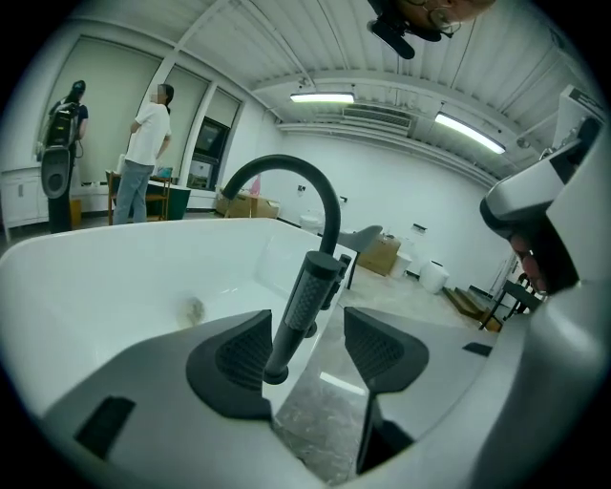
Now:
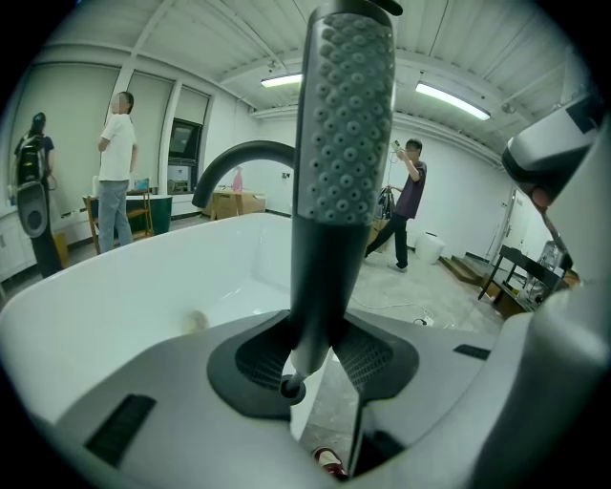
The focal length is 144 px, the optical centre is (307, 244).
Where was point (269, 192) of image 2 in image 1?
[283, 201]
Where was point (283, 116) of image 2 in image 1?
[306, 132]
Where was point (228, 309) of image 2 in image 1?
[225, 304]
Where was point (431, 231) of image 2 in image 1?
[436, 260]
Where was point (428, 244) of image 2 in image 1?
[432, 273]
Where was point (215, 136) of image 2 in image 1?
[240, 140]
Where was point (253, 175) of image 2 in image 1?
[271, 182]
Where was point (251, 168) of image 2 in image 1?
[270, 175]
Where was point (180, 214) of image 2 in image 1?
[196, 208]
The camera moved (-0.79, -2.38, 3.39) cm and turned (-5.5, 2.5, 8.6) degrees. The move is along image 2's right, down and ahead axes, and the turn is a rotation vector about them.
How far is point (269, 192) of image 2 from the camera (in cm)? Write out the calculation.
Same point in image 1: (283, 201)
Lens distortion: small
Corrected for the turn = (283, 201) rotated by (5.5, -2.5, -8.6) degrees = (268, 190)
Shift in y = 190 - 192 = -2 px, too small to triangulate
Estimated depth: about 343.6 cm
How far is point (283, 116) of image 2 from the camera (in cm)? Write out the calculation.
Same point in image 1: (306, 132)
Lens distortion: too large to triangulate
Estimated depth: about 274.3 cm
